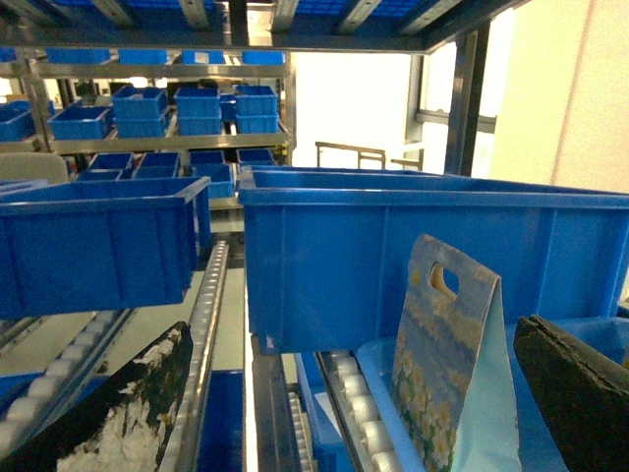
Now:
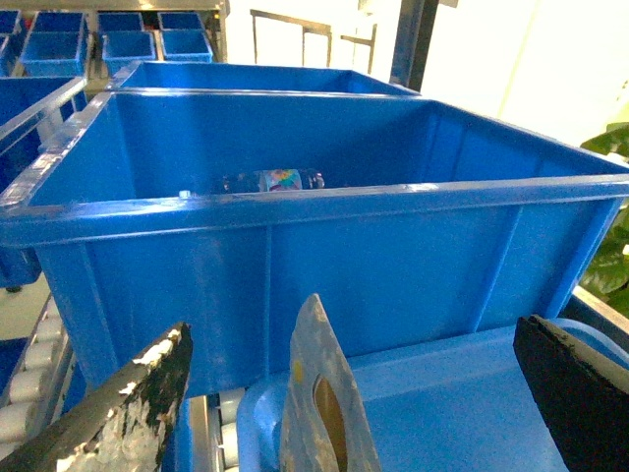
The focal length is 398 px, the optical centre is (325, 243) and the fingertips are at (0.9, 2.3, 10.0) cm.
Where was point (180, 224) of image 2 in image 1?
[337, 200]
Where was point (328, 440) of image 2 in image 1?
[442, 295]
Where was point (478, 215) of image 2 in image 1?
[525, 215]
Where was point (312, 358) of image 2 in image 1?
[426, 260]
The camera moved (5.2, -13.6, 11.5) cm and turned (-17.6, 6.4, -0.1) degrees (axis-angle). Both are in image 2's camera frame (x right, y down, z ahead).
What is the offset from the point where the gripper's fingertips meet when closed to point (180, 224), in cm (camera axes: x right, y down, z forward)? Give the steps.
Match in image 1: (337, 200)
Lens distortion: small
Corrected for the turn = (337, 200) rotated by (17.6, -6.4, 0.1) degrees = (291, 67)
Disparity in y = 67 - 224 = -157 px
Pixels from centre = 67 - 243 = -176 px
Depth = (focal length · move down - pixels from centre · move ahead) / disparity = (398 · (-13.6) - (-176) · 11.5) / (-157) = (-5412.8 - (-2024)) / (-157) = -3388.8 / (-157) = 21.6 cm
Right of the camera = (x - centre x) · depth / focal length = (180 - 325) · 21.6 / 398 = -7.9 cm
Down from the camera = (y - centre y) · depth / focal length = (224 - 243) · 21.6 / 398 = -1.0 cm
From the fingertips = (right, down, depth) - fingertips = (-7.9, -1.0, 21.6) - (0.9, 2.3, 10.0) = (-8.8, -3.3, 11.6) cm
Between the fingers? no
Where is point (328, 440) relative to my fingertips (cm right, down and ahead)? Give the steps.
Match in image 1: (442, 295)
Lens distortion: small
Corrected for the turn = (442, 295) rotated by (17.6, -6.4, 0.1) degrees = (395, 172)
Disparity in y = 172 - 440 = -268 px
Pixels from centre = 172 - 243 = -71 px
Depth = (focal length · move down - pixels from centre · move ahead) / disparity = (398 · (-13.6) - (-71) · 11.5) / (-268) = (-5412.8 - (-816.5)) / (-268) = -4596.3 / (-268) = 17.2 cm
Right of the camera = (x - centre x) · depth / focal length = (328 - 325) · 17.2 / 398 = 0.1 cm
Down from the camera = (y - centre y) · depth / focal length = (440 - 243) · 17.2 / 398 = 8.5 cm
From the fingertips = (right, down, depth) - fingertips = (0.1, 8.5, 17.2) - (0.9, 2.3, 10.0) = (-0.8, 6.2, 7.2) cm
Between the fingers? no
